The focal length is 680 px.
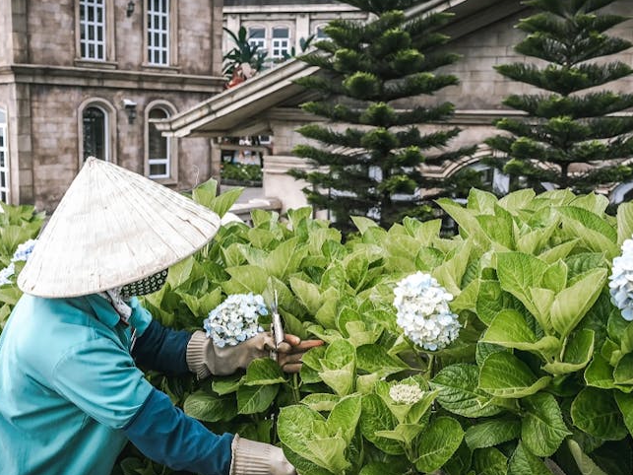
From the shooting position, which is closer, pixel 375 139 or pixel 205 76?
pixel 375 139

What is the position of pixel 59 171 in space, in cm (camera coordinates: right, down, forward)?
(-677, -172, 1770)

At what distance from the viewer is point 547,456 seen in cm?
151

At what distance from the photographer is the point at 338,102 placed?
10.3 metres

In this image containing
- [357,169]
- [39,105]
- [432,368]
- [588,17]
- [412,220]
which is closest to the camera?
[432,368]

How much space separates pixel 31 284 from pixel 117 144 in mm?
17715

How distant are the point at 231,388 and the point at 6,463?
734 mm

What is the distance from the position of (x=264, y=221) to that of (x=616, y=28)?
7.73 metres

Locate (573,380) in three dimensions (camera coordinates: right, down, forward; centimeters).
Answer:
(57, 32, 155)

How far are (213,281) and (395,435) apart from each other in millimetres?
1164

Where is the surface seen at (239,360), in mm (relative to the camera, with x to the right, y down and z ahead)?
(-239, 380, 2117)

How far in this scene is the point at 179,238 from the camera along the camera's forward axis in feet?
6.82

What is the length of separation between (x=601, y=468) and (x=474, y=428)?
0.90ft

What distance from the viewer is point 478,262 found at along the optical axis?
1917 mm

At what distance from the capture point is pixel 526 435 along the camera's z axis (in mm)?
1509

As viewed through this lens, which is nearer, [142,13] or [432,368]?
[432,368]

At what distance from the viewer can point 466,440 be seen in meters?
1.58

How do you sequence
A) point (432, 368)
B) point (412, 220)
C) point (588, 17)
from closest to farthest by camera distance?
point (432, 368)
point (412, 220)
point (588, 17)

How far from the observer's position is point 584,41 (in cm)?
871

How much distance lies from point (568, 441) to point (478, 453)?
222 millimetres

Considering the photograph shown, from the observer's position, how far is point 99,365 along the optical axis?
1850 mm

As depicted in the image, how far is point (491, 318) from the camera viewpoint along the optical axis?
1633 millimetres

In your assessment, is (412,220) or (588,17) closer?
(412,220)
